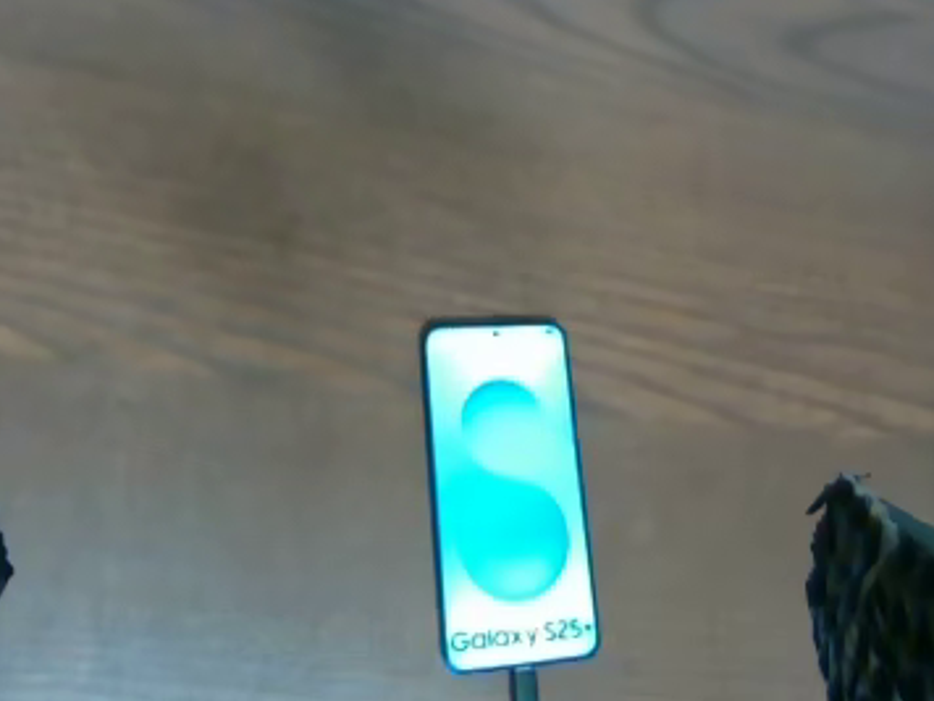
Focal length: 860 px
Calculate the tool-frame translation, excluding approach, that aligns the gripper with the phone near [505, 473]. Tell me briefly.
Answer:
You'd move 4.3 cm right and 21.2 cm down.
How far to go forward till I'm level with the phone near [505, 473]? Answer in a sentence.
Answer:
Projected onto the approach axis, the distance from the fingertips to the phone near [505, 473] comes to 25.2 cm.
